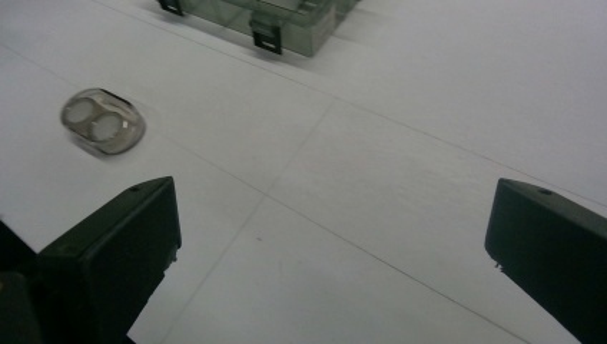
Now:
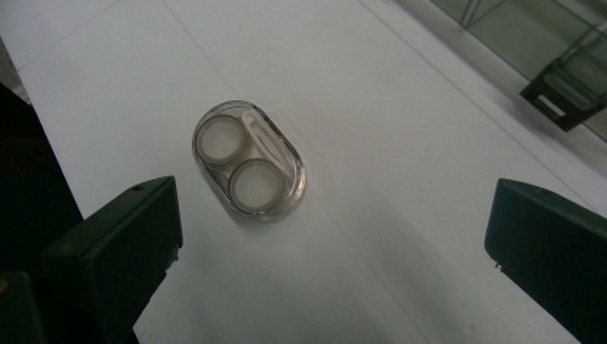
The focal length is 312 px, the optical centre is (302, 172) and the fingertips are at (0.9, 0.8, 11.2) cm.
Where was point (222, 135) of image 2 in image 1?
[80, 109]
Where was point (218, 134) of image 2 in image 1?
[77, 108]
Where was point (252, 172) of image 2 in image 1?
[104, 120]
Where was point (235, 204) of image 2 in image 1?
[94, 140]
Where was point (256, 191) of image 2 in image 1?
[106, 130]
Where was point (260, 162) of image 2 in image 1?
[109, 113]
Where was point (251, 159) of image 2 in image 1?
[101, 115]
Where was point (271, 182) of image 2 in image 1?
[115, 123]
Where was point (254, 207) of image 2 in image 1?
[105, 138]
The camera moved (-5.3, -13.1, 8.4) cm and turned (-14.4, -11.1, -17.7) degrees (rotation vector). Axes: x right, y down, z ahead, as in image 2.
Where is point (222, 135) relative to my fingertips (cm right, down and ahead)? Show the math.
Same point in image 1: (80, 109)
Lens distortion: small
With the camera's turn undone = (80, 109) rotated by (14.4, 11.1, 17.7) degrees = (182, -24)
Parallax in y = -24 − 135 = -159 px
Pixels from centre = -24 − 172 = -196 px
Depth = (focal length × move down − pixels from centre × move ahead) / parallax = (312 × (-13.1) − (-196) × 8.4) / (-159) = (-4087.2 − (-1646.4)) / (-159) = -2440.8 / (-159) = 15.4 cm
Right of the camera = (x − centre x) × depth / focal length = (222 − 302) × 15.4 / 312 = -3.9 cm
Down from the camera = (y − centre y) × depth / focal length = (135 − 172) × 15.4 / 312 = -1.8 cm
From the fingertips = (right, down, depth) − fingertips = (-3.9, -1.8, 15.4) − (0.9, 0.8, 11.2) = (-4.8, -2.6, 4.2) cm
Between the fingers? no
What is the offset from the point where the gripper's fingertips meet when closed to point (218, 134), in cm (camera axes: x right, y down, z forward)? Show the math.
Same point in image 1: (77, 108)
Lens distortion: small
With the camera's turn undone = (77, 108) rotated by (14.4, 11.1, 17.7) degrees = (180, -26)
Parallax in y = -26 − 134 = -160 px
Pixels from centre = -26 − 172 = -198 px
Depth = (focal length × move down − pixels from centre × move ahead) / parallax = (312 × (-13.1) − (-198) × 8.4) / (-160) = (-4087.2 − (-1663.2)) / (-160) = -2424 / (-160) = 15.2 cm
Right of the camera = (x − centre x) × depth / focal length = (218 − 302) × 15.2 / 312 = -4.1 cm
Down from the camera = (y − centre y) × depth / focal length = (134 − 172) × 15.2 / 312 = -1.9 cm
From the fingertips = (right, down, depth) − fingertips = (-4.1, -1.9, 15.2) − (0.9, 0.8, 11.2) = (-5.0, -2.7, 4.0) cm
Between the fingers? no
